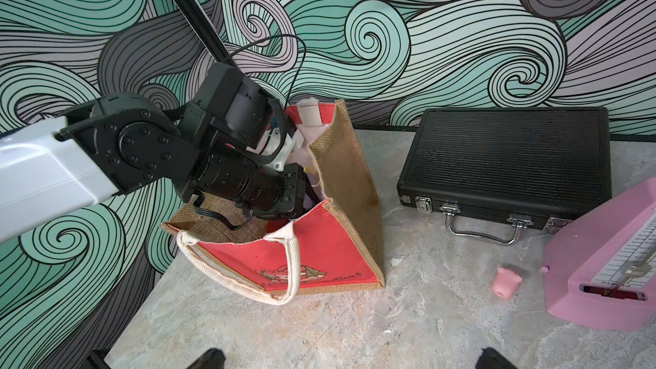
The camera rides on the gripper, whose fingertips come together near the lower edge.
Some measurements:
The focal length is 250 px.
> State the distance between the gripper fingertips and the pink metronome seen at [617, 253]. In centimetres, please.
31.6 centimeters
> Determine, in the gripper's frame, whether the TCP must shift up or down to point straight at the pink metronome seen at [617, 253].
down
